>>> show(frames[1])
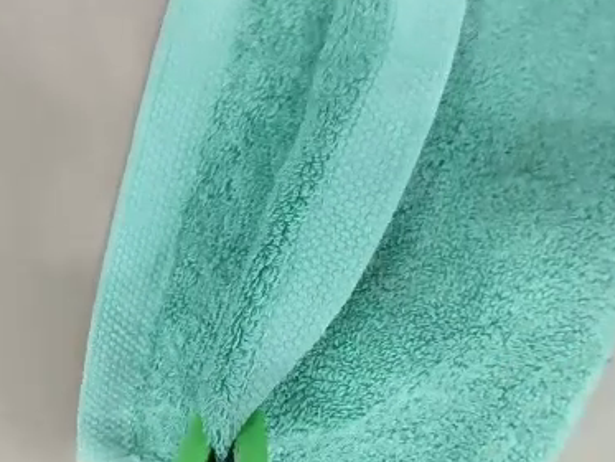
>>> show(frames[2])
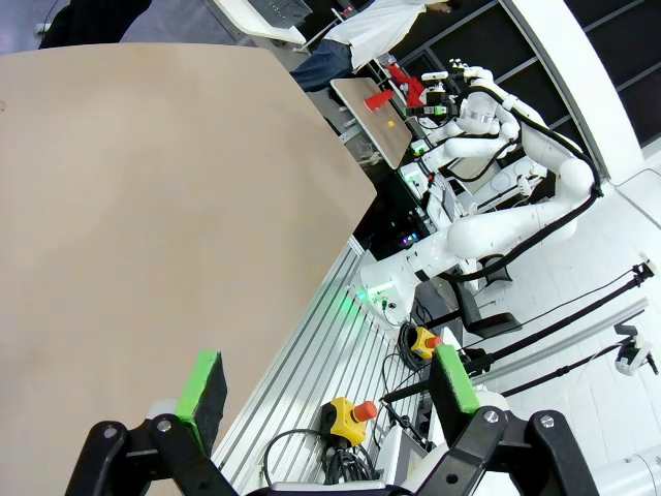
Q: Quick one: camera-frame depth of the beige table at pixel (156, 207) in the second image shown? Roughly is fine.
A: 458 millimeters.
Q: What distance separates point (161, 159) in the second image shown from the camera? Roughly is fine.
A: 501 millimeters.
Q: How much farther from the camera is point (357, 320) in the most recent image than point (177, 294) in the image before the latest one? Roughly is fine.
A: 828 millimeters.
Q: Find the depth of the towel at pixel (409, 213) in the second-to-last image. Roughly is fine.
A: 168 millimeters.
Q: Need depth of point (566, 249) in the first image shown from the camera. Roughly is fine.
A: 175 millimeters.
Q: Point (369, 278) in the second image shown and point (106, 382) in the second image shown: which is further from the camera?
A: Point (369, 278) in the second image shown.
